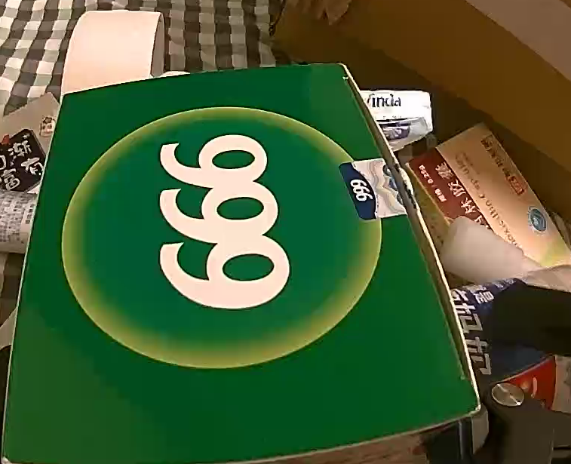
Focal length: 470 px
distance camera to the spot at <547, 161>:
24.2 cm
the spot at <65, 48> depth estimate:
23.0 cm
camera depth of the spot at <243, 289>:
8.0 cm
